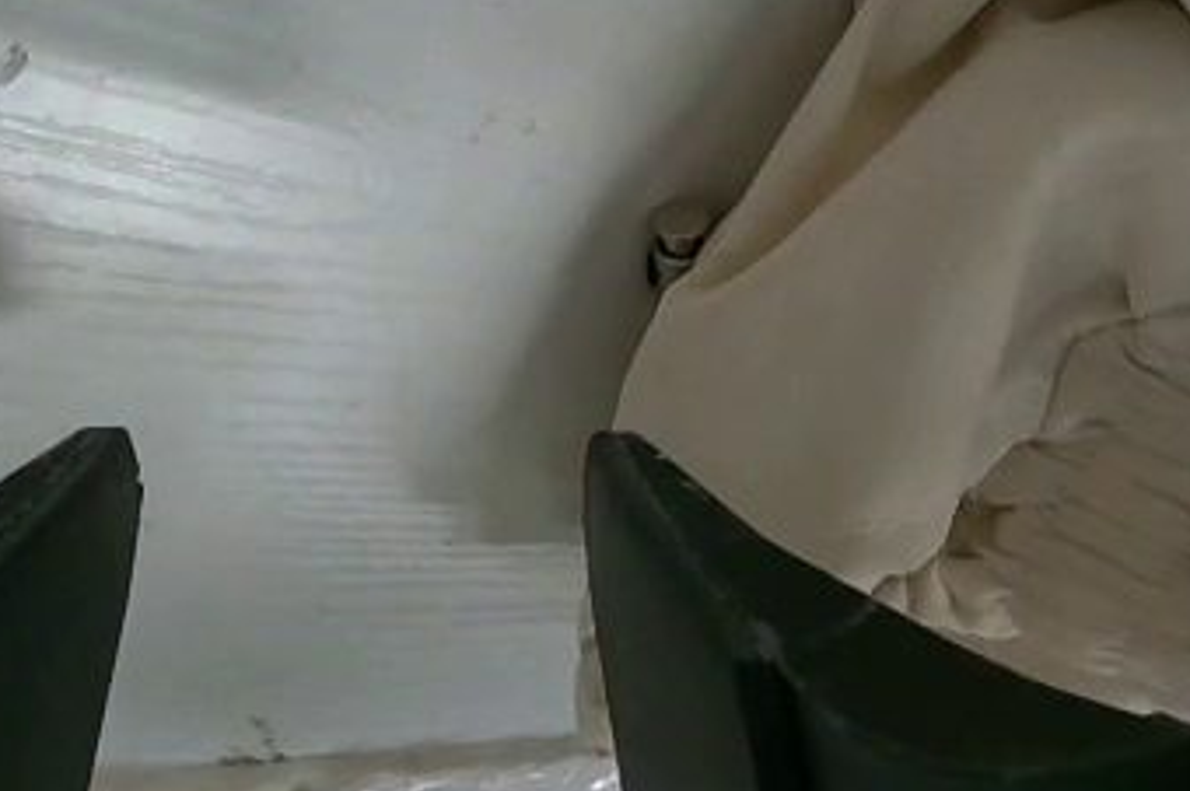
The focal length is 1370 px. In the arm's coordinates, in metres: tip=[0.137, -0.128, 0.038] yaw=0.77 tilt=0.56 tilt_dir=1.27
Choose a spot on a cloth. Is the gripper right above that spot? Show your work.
Cloth: at (1128, 253)
Spot straight below the gripper: (249, 289)
Error right in the image ~ 0.104 m
Error up in the image ~ 0.001 m
Image right, in the arm's axes = (cos(yaw), sin(yaw)) = (cos(0.77), sin(0.77)) = (0.718, 0.696)
Image up, in the arm's axes = (-sin(yaw), cos(yaw)) = (-0.696, 0.718)
Move = error right * image right + error up * image up = 0.104 * (0.718, 0.696) + 0.001 * (-0.696, 0.718) = (0.074, 0.073) m
New position = tip + move = (0.137, -0.128) + (0.074, 0.073) = (0.211, -0.055) m
Length of the move = sqrt(0.074**2 + 0.073**2) = 0.104 m
Lined up (within 0.02 m)? 0.104 >= 0.02, so no
